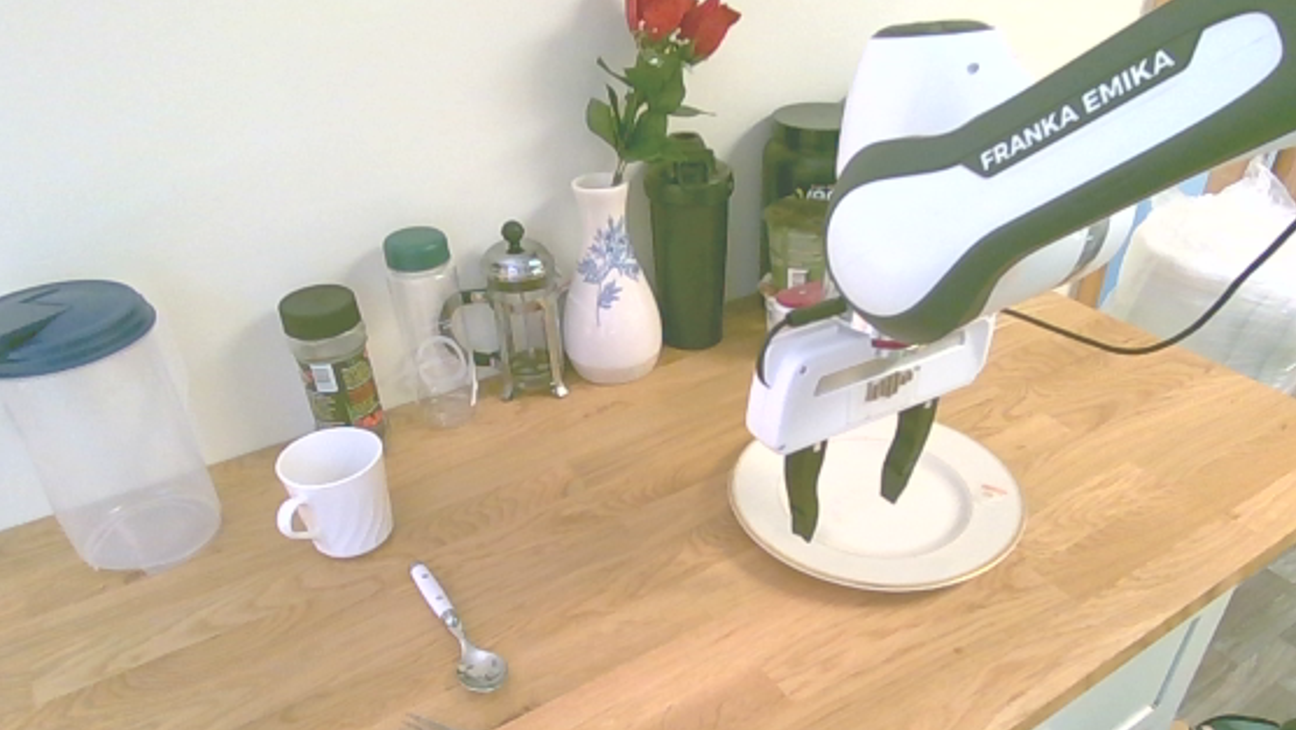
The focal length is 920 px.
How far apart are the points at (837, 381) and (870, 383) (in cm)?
2.9
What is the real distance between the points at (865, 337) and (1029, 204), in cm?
21.4
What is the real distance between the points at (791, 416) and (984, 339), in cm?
17.1
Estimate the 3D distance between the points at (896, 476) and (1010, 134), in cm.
36.7
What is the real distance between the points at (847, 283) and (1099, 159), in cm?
12.9
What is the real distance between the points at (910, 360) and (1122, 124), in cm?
29.0
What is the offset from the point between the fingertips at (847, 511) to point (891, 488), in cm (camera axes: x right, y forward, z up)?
3.7, 1.0, 1.8
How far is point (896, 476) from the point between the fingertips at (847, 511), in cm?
4.7
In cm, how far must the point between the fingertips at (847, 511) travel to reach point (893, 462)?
5.2
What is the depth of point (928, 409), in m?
0.680
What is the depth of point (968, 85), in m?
0.485
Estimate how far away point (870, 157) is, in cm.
43.4
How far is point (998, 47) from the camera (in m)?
0.486
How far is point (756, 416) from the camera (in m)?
0.596
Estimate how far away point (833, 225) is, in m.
0.449
